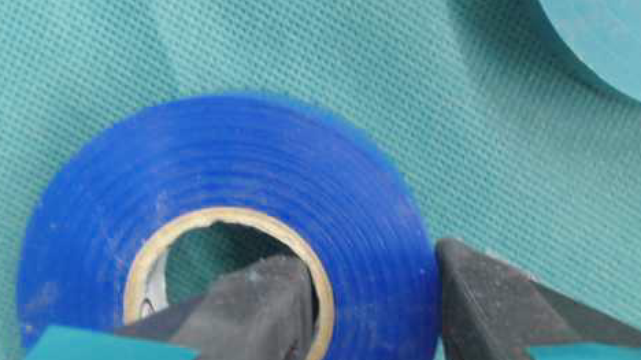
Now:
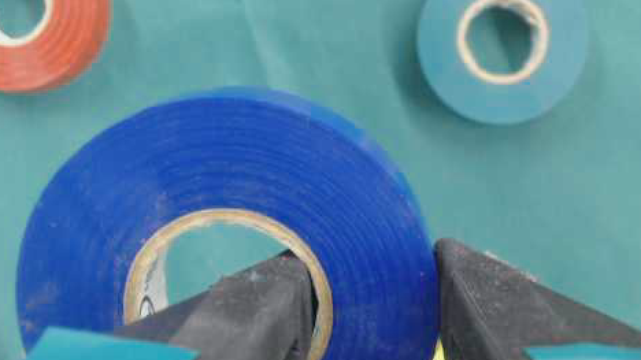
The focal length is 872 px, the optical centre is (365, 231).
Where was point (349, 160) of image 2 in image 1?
moved
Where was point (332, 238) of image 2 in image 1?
moved
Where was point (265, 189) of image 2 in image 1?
moved
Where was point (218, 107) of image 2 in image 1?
moved
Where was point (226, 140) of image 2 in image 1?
moved
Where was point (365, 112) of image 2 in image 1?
[379, 66]
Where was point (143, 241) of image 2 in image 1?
moved
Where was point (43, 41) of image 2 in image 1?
out of view
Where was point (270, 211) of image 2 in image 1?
moved
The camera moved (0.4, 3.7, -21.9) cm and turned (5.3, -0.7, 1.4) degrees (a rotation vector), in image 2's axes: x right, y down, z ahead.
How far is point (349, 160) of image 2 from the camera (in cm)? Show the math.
Same point in image 1: it moved, so can't triangulate
Depth: about 14.2 cm
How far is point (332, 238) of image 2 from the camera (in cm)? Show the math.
Same point in image 1: it moved, so can't triangulate
Depth: about 14.6 cm
